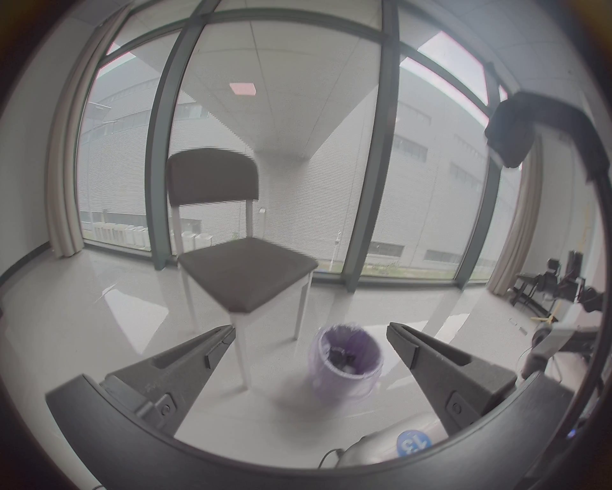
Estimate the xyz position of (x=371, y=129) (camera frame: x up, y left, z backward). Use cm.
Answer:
(76.0, -41.8, -90.3)

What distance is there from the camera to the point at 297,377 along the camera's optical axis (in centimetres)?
56.0

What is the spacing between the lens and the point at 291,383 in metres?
0.531

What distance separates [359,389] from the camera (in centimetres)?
39.8

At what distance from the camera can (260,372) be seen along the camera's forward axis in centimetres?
55.6

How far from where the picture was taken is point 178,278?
38.38 inches

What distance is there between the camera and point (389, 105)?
73.6cm

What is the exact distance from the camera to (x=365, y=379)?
0.395 m

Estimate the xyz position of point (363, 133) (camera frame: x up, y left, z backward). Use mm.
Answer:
(723, -363, -915)

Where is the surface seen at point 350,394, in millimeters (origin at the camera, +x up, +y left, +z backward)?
(-468, -135, -399)

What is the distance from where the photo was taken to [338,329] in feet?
1.888

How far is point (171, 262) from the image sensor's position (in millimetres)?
1067
